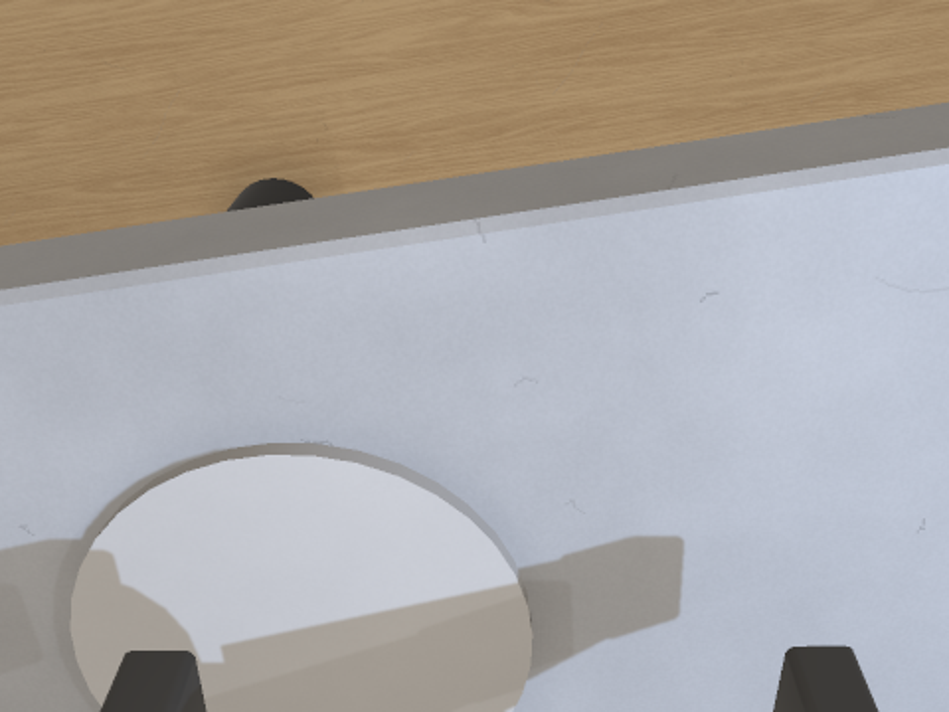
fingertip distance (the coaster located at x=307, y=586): 45 mm
